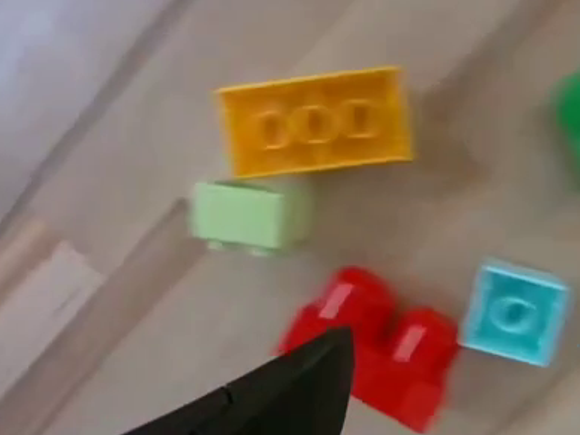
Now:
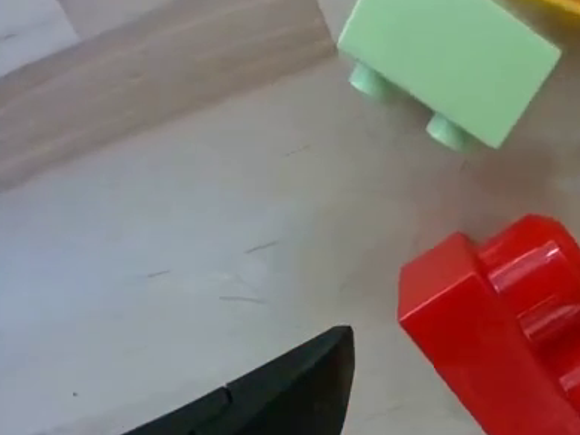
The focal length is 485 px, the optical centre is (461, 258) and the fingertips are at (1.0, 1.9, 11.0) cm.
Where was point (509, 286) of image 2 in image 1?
[334, 314]
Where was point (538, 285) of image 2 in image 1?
[350, 308]
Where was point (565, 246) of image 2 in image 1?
[358, 280]
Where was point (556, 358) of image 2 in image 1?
[386, 345]
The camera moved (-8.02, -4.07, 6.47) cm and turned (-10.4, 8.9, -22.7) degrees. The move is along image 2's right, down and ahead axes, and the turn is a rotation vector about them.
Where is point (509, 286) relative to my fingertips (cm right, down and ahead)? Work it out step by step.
Match in image 1: (334, 314)
Lens distortion: small
With the camera's turn undone = (334, 314) rotated by (10.4, -8.9, 22.7) degrees = (255, 156)
Parallax in x = 255 - 509 = -254 px
Pixels from centre = 255 - 461 = -206 px
Depth = (focal length · move right - pixels from centre · move ahead) / parallax = (485 · (-8.02) - (-206) · 6.47) / (-254) = (-3889.7 - (-1332.82)) / (-254) = -2556.88 / (-254) = 10.1 cm
Right of the camera = (x - centre x) · depth / focal length = (509 - 461) · 10.1 / 485 = 1.0 cm
Down from the camera = (y - centre y) · depth / focal length = (286 - 258) · 10.1 / 485 = 0.6 cm
Offset = (right, down, depth) - fingertips = (1.0, 0.6, 10.1) - (1.0, 1.9, 11.0) = (0.0, -1.3, -0.9) cm
Is that point where the fingertips would close? maybe
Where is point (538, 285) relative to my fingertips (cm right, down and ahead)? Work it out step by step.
Match in image 1: (350, 308)
Lens distortion: small
With the camera's turn undone = (350, 308) rotated by (10.4, -8.9, 22.7) degrees = (274, 157)
Parallax in x = 274 - 538 = -264 px
Pixels from centre = 274 - 461 = -187 px
Depth = (focal length · move right - pixels from centre · move ahead) / parallax = (485 · (-8.02) - (-187) · 6.47) / (-264) = (-3889.7 - (-1209.89)) / (-264) = -2679.81 / (-264) = 10.2 cm
Right of the camera = (x - centre x) · depth / focal length = (538 - 461) · 10.2 / 485 = 1.6 cm
Down from the camera = (y - centre y) · depth / focal length = (285 - 258) · 10.2 / 485 = 0.6 cm
Offset = (right, down, depth) - fingertips = (1.6, 0.6, 10.2) - (1.0, 1.9, 11.0) = (0.6, -1.3, -0.8) cm
Is that point where the fingertips would close? maybe
